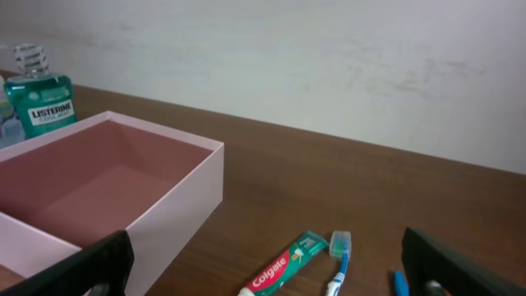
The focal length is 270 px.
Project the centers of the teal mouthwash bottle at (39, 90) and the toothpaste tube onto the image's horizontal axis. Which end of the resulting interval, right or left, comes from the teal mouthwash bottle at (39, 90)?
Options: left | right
left
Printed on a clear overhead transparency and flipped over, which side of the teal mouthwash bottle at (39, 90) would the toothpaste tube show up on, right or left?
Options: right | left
left
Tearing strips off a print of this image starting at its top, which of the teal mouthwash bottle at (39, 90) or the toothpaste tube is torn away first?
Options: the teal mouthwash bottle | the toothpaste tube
the teal mouthwash bottle
